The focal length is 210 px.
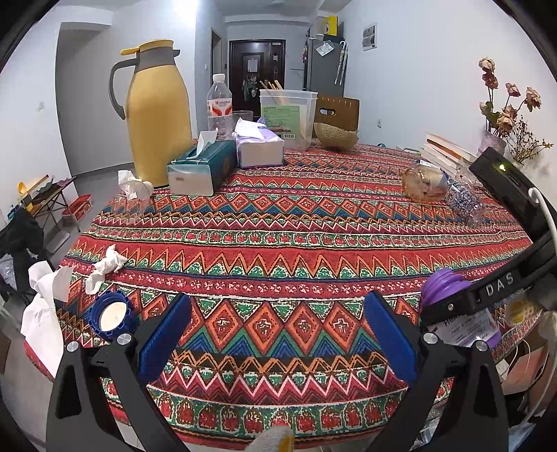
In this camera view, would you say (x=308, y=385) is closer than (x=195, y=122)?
Yes

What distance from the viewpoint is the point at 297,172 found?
1.434 feet

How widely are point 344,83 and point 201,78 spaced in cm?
199.1

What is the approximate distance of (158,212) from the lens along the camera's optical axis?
0.309 meters

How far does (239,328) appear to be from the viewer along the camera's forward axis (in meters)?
0.172

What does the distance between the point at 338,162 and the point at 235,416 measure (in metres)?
0.540

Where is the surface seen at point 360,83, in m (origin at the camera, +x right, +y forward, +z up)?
(1.003, 1.948, 1.800)

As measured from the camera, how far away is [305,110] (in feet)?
1.729

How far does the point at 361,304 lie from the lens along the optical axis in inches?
7.61

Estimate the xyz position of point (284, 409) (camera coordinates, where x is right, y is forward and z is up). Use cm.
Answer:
(0.6, 11.8, -12.8)

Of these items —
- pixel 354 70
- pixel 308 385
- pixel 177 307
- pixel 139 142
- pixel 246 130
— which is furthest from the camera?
pixel 354 70

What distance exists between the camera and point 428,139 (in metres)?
0.685

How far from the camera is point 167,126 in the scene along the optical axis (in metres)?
0.327

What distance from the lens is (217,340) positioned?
16.1 cm

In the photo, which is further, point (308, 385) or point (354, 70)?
point (354, 70)

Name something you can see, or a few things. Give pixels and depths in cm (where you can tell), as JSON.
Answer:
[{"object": "clear plastic bottle", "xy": [465, 200]}, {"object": "tub", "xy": [287, 115], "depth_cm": 51.0}, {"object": "amber see-through cup", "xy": [424, 183]}, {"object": "blue cap", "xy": [111, 314], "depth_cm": 15.4}, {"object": "bowl", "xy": [336, 136], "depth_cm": 53.2}, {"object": "patterned tablecloth", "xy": [296, 243], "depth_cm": 26.2}]

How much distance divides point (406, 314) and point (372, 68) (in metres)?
2.484

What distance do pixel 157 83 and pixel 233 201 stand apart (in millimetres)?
271
